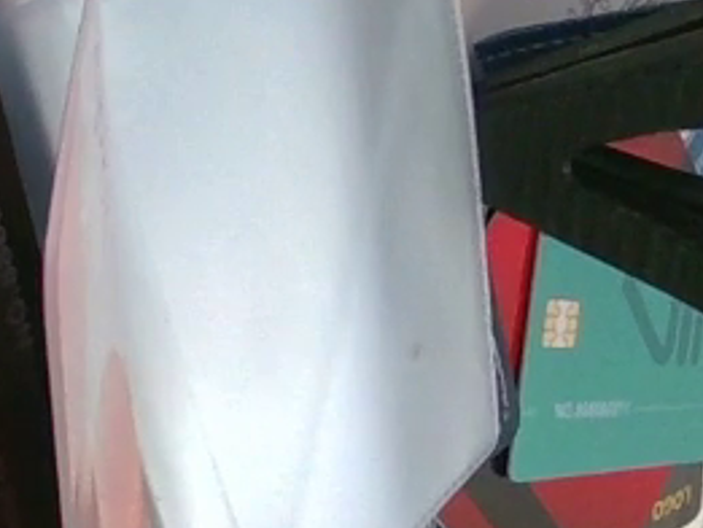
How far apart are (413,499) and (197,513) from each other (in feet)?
0.121

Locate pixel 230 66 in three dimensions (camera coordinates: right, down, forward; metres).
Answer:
(-0.014, -0.023, 0.134)

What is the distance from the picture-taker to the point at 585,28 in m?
0.212

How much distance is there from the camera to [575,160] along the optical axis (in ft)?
0.588

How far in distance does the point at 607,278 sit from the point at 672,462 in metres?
0.050

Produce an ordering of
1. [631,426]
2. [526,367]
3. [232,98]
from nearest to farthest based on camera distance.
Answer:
[232,98]
[526,367]
[631,426]

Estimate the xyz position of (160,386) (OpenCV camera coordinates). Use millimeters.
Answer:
(-22, 14, 134)

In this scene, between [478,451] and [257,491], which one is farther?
[478,451]

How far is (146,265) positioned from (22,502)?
30 millimetres

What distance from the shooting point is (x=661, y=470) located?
25.3cm

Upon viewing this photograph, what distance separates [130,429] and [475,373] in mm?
56

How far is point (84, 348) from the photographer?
0.395 ft

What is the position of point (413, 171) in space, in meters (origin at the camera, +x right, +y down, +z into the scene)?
(0.007, -0.012, 0.154)

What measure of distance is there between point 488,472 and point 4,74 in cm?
12.3

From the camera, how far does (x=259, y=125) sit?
138mm

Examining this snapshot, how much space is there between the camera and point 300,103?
142mm

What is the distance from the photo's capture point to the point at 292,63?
14.0 centimetres

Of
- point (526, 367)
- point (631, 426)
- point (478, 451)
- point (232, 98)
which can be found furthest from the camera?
point (631, 426)

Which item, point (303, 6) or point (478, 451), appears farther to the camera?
point (478, 451)

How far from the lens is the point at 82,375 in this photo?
0.392ft

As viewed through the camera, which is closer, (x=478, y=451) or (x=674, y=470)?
(x=478, y=451)

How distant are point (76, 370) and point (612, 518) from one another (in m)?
0.148

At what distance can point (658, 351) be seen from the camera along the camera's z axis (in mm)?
243
